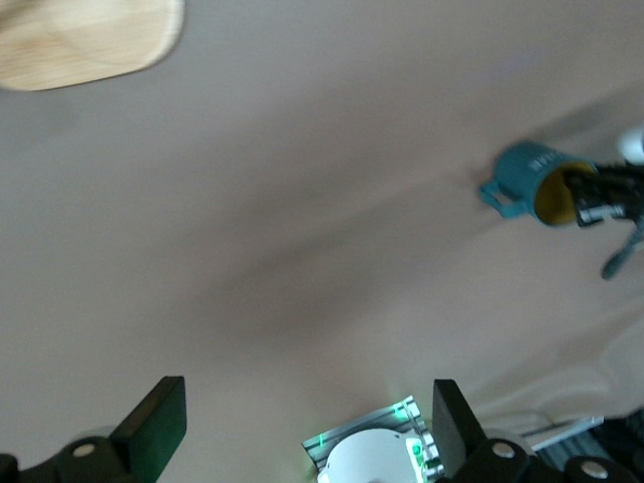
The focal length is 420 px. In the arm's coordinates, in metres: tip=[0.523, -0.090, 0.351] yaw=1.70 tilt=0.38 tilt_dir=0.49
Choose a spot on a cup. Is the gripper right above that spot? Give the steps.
Cup: pixel (536, 179)
Going straight down, the gripper lands at: (283, 152)
Gap right in the image: about 0.263 m
Gap up in the image: about -0.022 m
Image right, in the arm's axes = (cos(yaw), sin(yaw)) = (cos(1.70), sin(1.70)) = (-0.129, 0.992)
Image up, in the arm's axes = (-sin(yaw), cos(yaw)) = (-0.992, -0.129)
Move = gap right * image right + gap up * image up = 0.263 * (-0.129, 0.992) + (-0.022) * (-0.992, -0.129) = (-0.012, 0.264) m
Target = tip + move = (0.523, -0.090) + (-0.012, 0.264) = (0.511, 0.174) m
Distance to move = sqrt((-0.012)^2 + 0.264^2) = 0.264 m
Lined up (within 0.02 m)? 0.264 >= 0.02, so no
